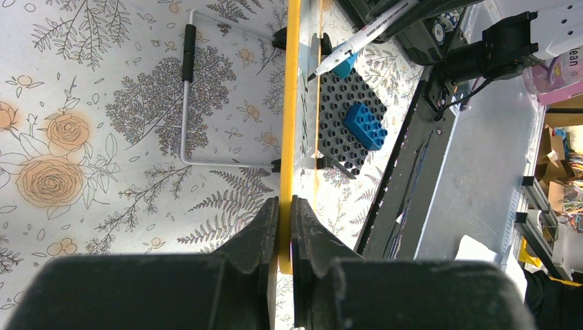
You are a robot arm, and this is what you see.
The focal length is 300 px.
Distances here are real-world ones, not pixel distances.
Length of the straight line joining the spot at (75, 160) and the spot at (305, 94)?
19.4 cm
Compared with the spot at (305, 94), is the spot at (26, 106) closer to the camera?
no
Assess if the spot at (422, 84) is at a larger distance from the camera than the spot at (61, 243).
yes
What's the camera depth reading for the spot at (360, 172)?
42.4 cm
